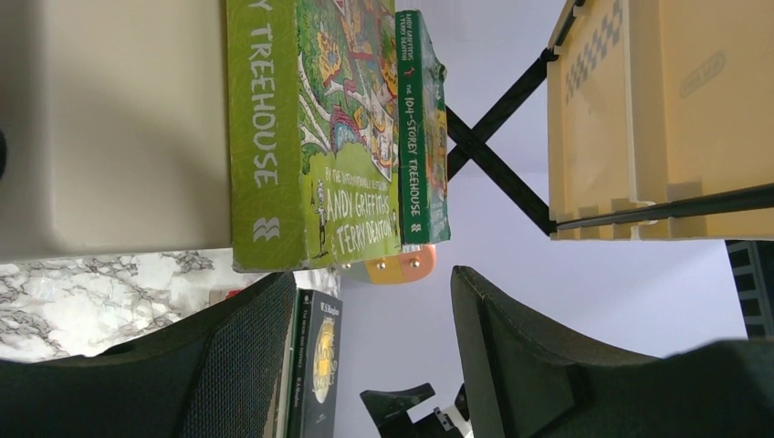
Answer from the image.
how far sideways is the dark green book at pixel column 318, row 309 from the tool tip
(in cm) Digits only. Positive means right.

-8.3

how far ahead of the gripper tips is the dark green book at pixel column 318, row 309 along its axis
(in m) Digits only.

0.157

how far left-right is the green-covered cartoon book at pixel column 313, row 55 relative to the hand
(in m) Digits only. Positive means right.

-0.017

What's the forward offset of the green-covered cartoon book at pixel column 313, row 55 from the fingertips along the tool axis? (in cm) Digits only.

4.1

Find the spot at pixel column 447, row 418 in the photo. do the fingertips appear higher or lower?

higher

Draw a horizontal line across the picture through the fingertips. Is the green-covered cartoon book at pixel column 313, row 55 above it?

yes

